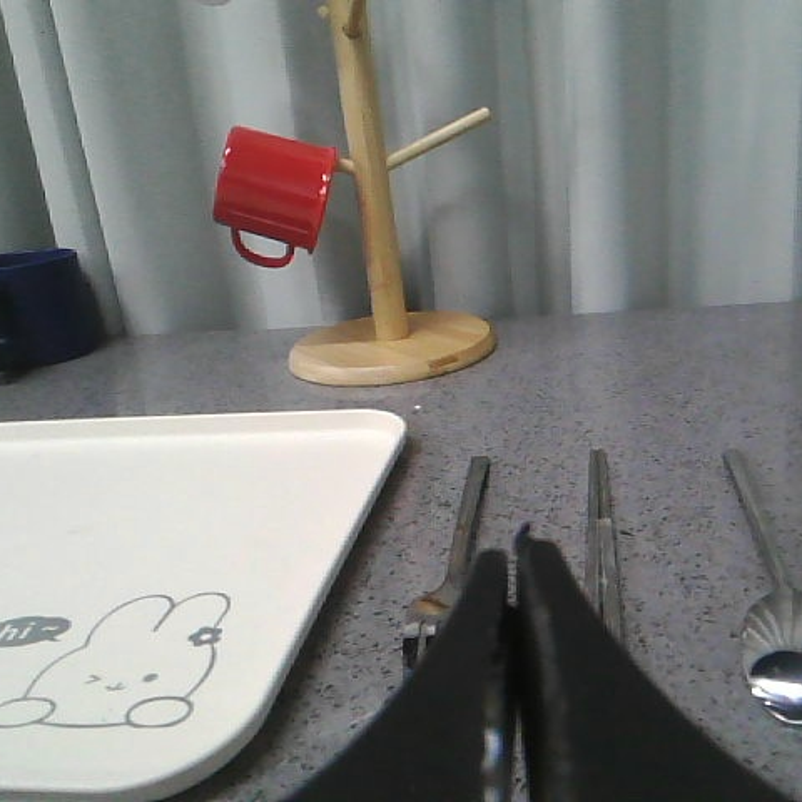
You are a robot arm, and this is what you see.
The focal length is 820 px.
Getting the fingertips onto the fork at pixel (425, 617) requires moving 1 in left, 4 in down and 5 in forward.
